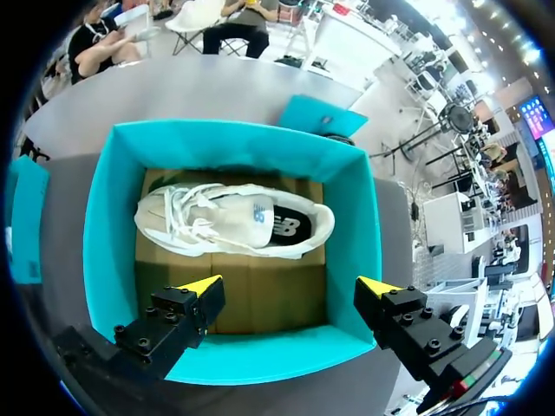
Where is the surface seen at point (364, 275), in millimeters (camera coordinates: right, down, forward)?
(109, 90, 239)

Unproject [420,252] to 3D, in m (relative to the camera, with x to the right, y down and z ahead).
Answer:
(1.432, 0.434, 1.601)

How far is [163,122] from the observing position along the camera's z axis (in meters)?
0.16

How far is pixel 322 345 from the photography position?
0.711 ft

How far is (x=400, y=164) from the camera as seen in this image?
69.77 inches

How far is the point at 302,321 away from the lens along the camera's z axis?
29.5 cm

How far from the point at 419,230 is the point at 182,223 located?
216.7 cm

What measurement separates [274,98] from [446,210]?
2.02 meters

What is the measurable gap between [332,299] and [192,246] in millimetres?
253

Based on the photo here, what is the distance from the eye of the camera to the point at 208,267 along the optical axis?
26.5cm

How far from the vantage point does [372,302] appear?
0.274ft

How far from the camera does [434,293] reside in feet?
3.60

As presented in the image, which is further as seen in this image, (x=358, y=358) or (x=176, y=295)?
(x=358, y=358)

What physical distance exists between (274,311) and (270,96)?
0.72 meters

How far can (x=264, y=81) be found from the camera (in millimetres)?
524

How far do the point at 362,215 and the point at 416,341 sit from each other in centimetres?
22.9

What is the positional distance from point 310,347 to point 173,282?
237mm

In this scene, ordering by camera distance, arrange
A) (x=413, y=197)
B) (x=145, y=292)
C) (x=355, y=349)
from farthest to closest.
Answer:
(x=413, y=197) > (x=145, y=292) > (x=355, y=349)

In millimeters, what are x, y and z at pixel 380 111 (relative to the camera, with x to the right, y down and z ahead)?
(1195, -1348, 1924)

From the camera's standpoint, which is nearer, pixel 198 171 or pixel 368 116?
pixel 198 171

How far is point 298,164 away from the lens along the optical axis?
0.964 feet

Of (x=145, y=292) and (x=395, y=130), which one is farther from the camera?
(x=395, y=130)

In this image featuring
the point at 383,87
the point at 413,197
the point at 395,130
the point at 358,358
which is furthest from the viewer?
the point at 383,87
